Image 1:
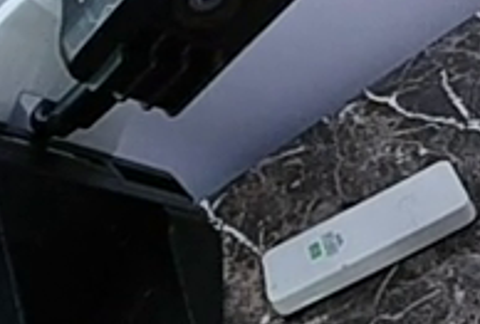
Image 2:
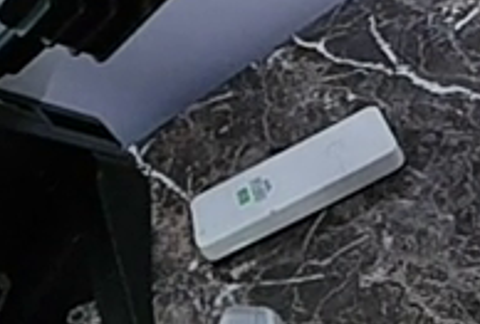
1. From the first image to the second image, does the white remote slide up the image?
yes
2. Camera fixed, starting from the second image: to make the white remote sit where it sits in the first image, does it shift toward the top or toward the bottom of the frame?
toward the bottom
